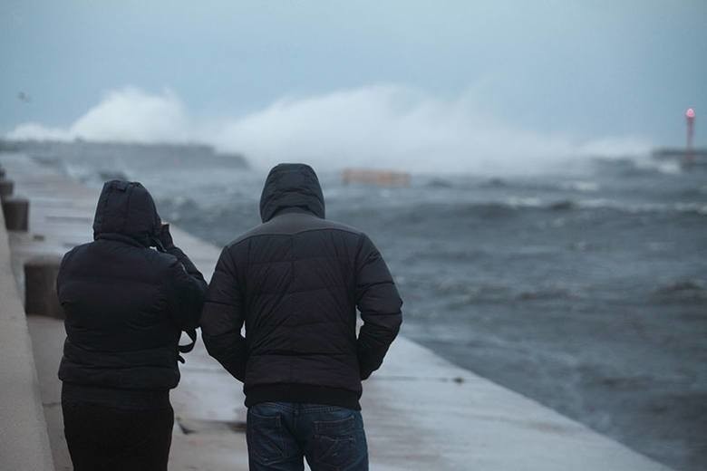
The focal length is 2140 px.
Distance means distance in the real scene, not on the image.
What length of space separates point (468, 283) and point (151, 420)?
3348 cm

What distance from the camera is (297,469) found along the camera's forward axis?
7.42 metres

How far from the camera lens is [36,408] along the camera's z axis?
8.01m

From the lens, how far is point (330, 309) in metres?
7.30

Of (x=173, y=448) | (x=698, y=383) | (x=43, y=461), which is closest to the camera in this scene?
(x=43, y=461)

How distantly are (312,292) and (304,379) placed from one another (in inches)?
12.2

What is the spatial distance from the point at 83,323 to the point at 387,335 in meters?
1.08

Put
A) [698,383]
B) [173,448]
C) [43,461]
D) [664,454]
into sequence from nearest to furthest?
1. [43,461]
2. [173,448]
3. [664,454]
4. [698,383]

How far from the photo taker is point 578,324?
32.7m

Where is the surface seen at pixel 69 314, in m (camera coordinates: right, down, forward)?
(-1.01, 0.28, 7.61)

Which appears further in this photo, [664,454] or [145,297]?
[664,454]

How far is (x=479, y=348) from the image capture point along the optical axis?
27124 millimetres

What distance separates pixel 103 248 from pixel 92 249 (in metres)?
0.06

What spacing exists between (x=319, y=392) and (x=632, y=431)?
14.0m

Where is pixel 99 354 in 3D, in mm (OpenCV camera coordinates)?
(-889, 417, 7484)

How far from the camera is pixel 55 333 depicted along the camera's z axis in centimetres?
1574

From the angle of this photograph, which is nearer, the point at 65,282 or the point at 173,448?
the point at 65,282

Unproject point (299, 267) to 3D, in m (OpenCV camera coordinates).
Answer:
(-0.18, 0.11, 7.29)

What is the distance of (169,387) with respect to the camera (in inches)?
299

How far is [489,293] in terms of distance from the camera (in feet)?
125

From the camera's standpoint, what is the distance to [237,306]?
24.3ft

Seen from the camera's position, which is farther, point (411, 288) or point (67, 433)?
point (411, 288)

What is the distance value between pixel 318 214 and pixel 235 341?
598 mm
